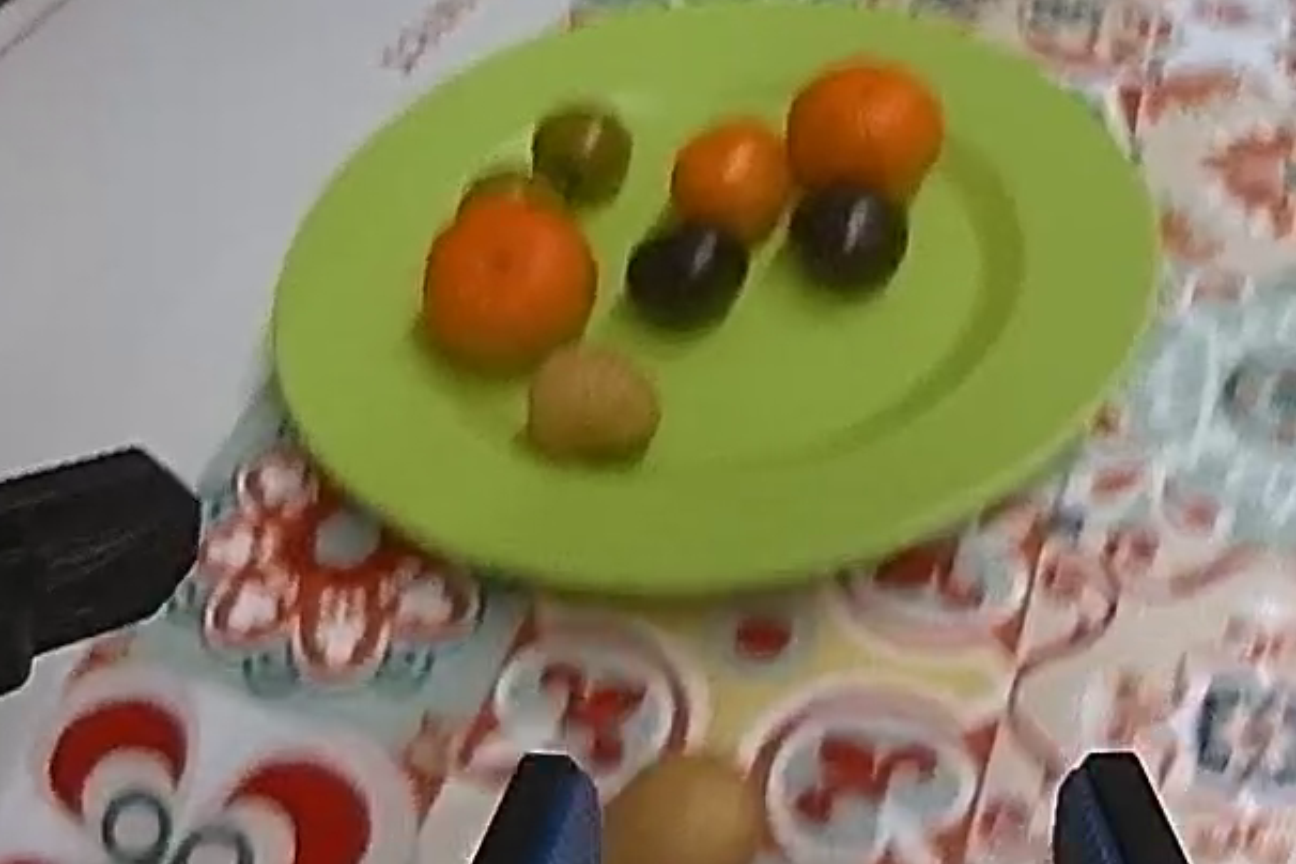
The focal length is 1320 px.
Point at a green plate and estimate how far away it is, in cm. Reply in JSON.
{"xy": [826, 433], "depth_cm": 29.4}
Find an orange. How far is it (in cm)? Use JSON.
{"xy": [505, 287], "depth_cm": 29.2}
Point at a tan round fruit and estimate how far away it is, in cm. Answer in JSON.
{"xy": [683, 828], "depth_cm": 21.2}
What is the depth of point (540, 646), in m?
0.27
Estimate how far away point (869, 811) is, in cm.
23.7
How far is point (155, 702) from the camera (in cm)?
25.8
